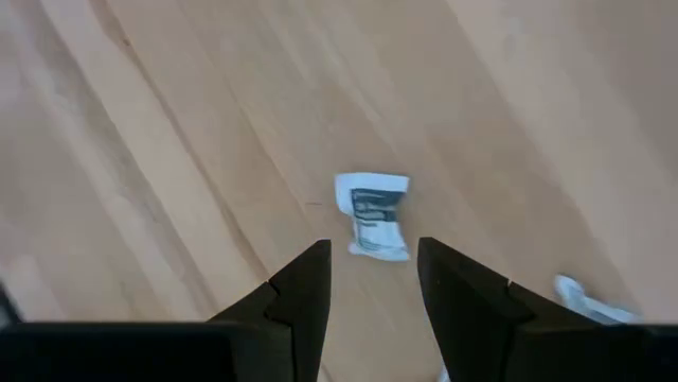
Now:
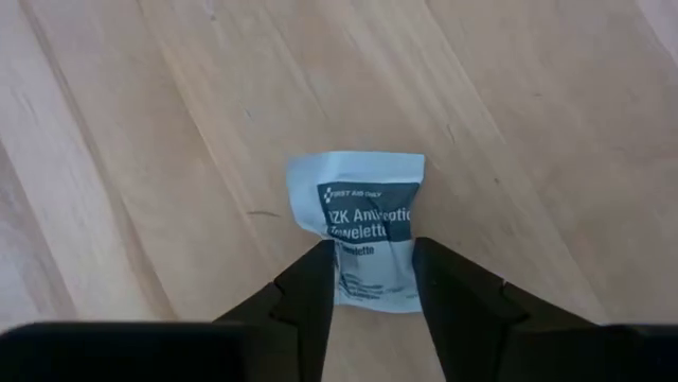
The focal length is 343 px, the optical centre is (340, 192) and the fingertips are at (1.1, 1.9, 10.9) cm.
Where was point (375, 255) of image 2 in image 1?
[377, 227]
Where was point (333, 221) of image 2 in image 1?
[356, 208]
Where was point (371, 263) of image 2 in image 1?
[375, 232]
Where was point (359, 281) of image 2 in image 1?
[368, 241]
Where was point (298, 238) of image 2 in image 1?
[333, 217]
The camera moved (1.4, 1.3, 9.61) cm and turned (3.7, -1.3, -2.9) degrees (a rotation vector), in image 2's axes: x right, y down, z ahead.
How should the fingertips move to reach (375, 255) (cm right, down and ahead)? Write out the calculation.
In image 1: (377, 227)
Lens distortion: small
Without the rotation = (377, 227) rotated by (-3.7, 1.3, 2.9) degrees = (383, 252)
Disparity in x = 383 − 375 = 8 px, too small to triangulate
Depth by eye ≈ 10.8 cm
Right of the camera = (x − centre x) × depth ÷ focal length = (375 − 340) × 10.8 ÷ 343 = 1.1 cm
Down from the camera = (y − centre y) × depth ÷ focal length = (255 − 192) × 10.8 ÷ 343 = 2.0 cm
From the fingertips = (right, down, depth) − fingertips = (1.1, 2.0, 10.8) − (1.1, 1.9, 10.9) = (0.0, 0.1, -0.1) cm
Is that point where the fingertips would close? yes
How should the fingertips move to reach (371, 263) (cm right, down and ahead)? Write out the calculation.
In image 1: (375, 232)
Lens distortion: small, but there's too little parallax to triangulate reliably
Depth by eye ≈ 10.8 cm
Right of the camera = (x − centre x) × depth ÷ focal length = (371 − 340) × 10.8 ÷ 343 = 1.0 cm
Down from the camera = (y − centre y) × depth ÷ focal length = (263 − 192) × 10.8 ÷ 343 = 2.2 cm
From the fingertips = (right, down, depth) − fingertips = (1.0, 2.2, 10.8) − (1.1, 1.9, 10.9) = (-0.1, 0.3, -0.1) cm
Is that point where the fingertips would close? yes
